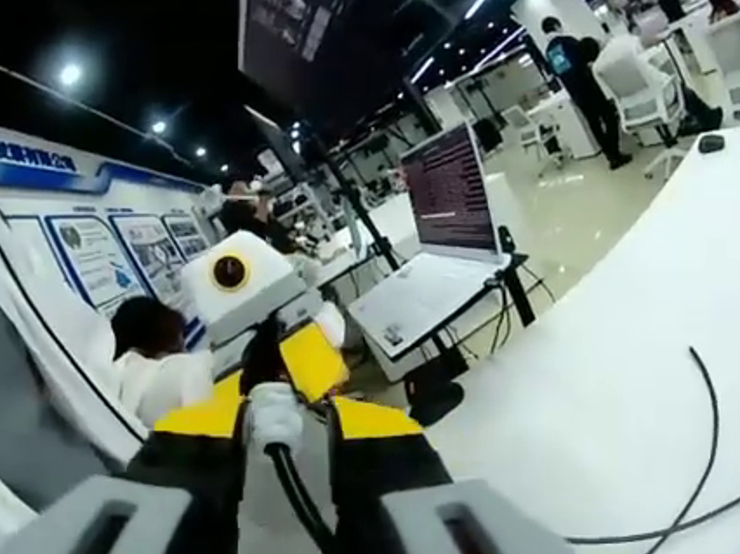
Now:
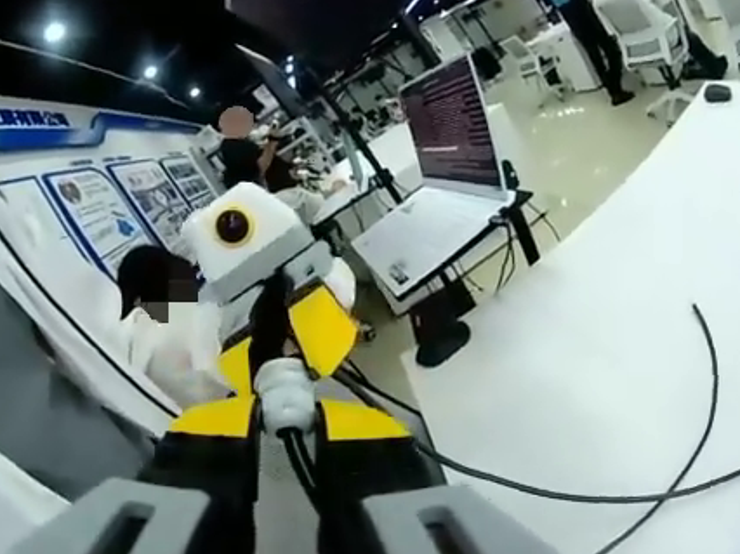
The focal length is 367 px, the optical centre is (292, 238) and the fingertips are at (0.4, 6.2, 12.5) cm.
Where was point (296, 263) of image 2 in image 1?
[289, 307]
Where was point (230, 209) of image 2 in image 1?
[227, 255]
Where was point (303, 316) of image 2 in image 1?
[289, 348]
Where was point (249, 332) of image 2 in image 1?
[241, 366]
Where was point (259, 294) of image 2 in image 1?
[252, 336]
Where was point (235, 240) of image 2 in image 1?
[231, 285]
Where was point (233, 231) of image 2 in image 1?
[230, 277]
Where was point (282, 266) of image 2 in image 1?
[275, 311]
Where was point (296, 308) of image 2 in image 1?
[287, 343]
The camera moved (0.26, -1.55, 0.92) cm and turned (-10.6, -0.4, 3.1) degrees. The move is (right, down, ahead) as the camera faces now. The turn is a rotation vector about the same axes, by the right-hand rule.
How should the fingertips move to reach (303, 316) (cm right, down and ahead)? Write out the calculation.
Same point in image 1: (289, 348)
Lens distortion: small
Without the rotation = (289, 348) rotated by (10.6, 0.4, -3.1) degrees = (296, 277)
Disparity in y = 277 - 316 = -39 px
Pixels from centre = 277 - 238 = 39 px
Depth = (focal length * move down - pixels from centre * move ahead) / disparity = (367 * (-1.55) - 39 * 0.92) / (-39) = (-568.85 - 35.88) / (-39) = -604.73 / (-39) = 15.5 cm
Right of the camera = (x - centre x) * depth / focal length = (303 - 292) * 15.5 / 367 = 0.5 cm
Down from the camera = (y - centre y) * depth / focal length = (316 - 238) * 15.5 / 367 = 3.3 cm
From the fingertips = (right, down, depth) - fingertips = (0.5, 3.3, 15.5) - (0.4, 6.2, 12.5) = (0.1, -2.9, 3.0) cm
Between the fingers? no
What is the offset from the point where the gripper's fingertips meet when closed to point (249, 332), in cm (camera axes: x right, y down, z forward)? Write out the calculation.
Same point in image 1: (241, 366)
Lens distortion: too large to triangulate
Estimated depth ≈ 18.0 cm
Right of the camera ≈ -2.2 cm
Down from the camera ≈ 4.8 cm
From the fingertips = (right, down, depth) - fingertips = (-2.2, 4.8, 18.0) - (0.4, 6.2, 12.5) = (-2.6, -1.4, 5.5) cm
Between the fingers? no
